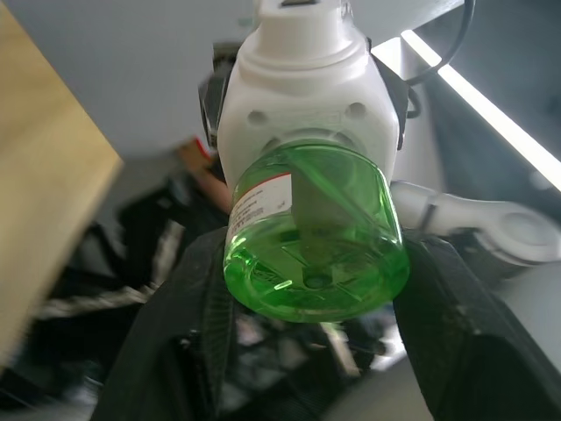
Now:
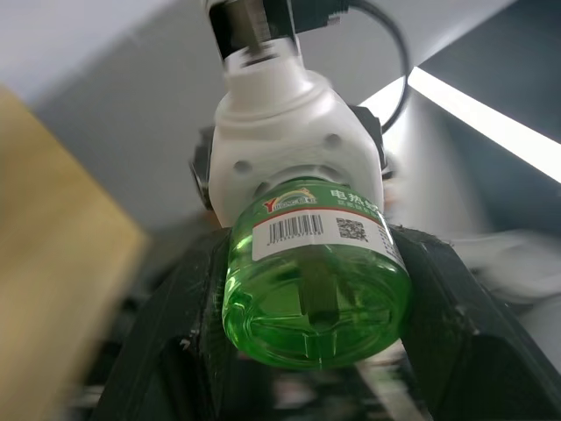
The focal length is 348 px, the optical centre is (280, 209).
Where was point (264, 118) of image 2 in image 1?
moved
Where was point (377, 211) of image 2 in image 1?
moved
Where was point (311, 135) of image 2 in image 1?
moved
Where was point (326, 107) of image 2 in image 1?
moved
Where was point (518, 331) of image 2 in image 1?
on the gripper
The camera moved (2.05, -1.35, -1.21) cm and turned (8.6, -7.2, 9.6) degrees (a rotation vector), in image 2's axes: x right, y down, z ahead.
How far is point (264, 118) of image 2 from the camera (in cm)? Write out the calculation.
In image 1: it moved, so can't triangulate
Depth ≈ 9.5 cm
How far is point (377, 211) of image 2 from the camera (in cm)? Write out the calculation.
In image 1: it moved, so can't triangulate
Depth ≈ 8.3 cm
